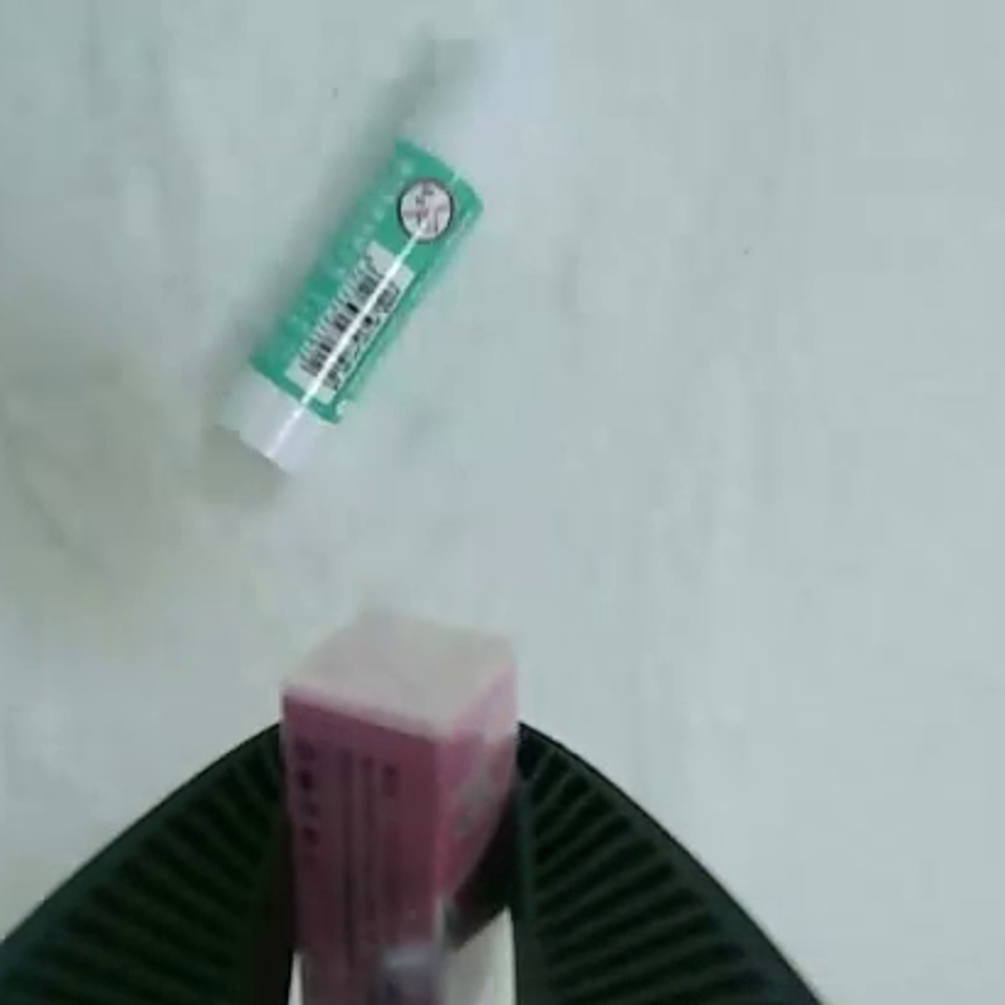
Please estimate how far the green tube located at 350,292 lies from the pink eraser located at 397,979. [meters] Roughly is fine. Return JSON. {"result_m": 0.13}
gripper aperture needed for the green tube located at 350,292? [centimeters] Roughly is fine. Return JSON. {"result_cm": 2}
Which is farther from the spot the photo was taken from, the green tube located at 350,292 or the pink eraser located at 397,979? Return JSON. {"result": "green tube"}
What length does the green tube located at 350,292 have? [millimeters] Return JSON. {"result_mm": 79}
